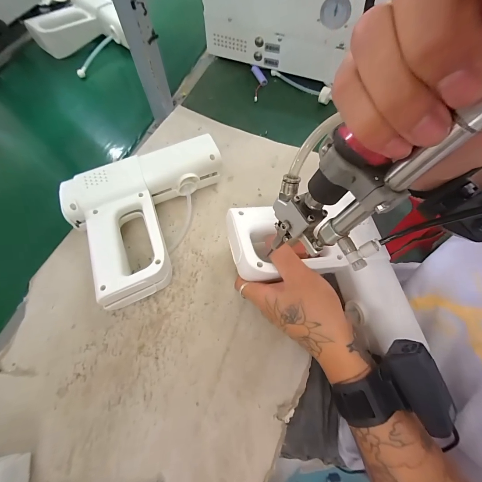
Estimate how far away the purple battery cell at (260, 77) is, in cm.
51.2
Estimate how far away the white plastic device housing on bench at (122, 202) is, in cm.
34.1
